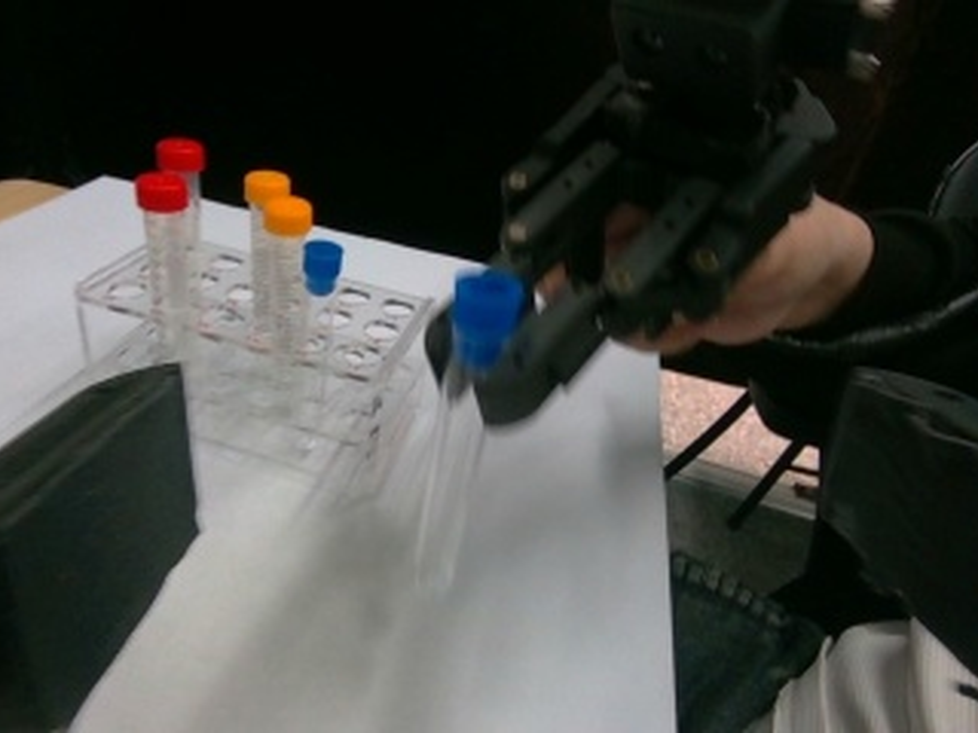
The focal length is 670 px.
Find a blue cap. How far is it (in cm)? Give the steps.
Pixel: (487, 291)
Opposite edges: (489, 270), (489, 364)
Span in the image = 364 − 270 = 94 px
True span ≈ 2.3 cm
Distance from the camera = focal length × true span ÷ span in the image = 670 × 2.3 ÷ 94 = 16.4 cm
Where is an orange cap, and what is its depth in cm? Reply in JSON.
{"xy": [264, 181], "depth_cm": 31.6}
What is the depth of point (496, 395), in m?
0.16
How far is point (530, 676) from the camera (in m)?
0.26
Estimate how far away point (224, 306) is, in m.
0.32
